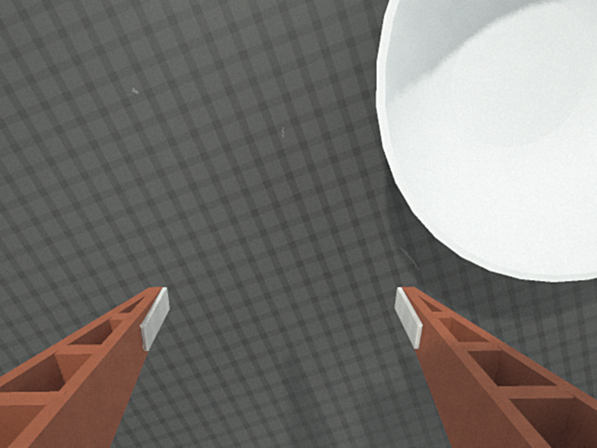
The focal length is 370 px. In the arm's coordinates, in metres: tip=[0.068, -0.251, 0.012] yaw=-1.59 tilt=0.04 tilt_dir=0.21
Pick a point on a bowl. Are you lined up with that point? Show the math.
Bowl: at (496, 129)
Where the gripper would land: (285, 199)
Offset right in the image: about 0.105 m
Offset up in the image: about 0.038 m
Image right, in the arm's axes = (cos(yaw), sin(yaw)) = (cos(-1.59), sin(-1.59)) = (-0.019, -1.000)
Image up, in the arm's axes = (-sin(yaw), cos(yaw)) = (1.000, -0.019)
Move = offset right * image right + offset up * image up = 0.105 * (-0.019, -1.000) + 0.038 * (1.000, -0.019) = (0.036, -0.106) m
Goal = tip + move = (0.068, -0.251) + (0.036, -0.106) = (0.104, -0.357) m
Distance to move = sqrt(0.036^2 + (-0.106)^2) = 0.112 m
Lined up (within 0.02 m)? 0.112 >= 0.02, so no
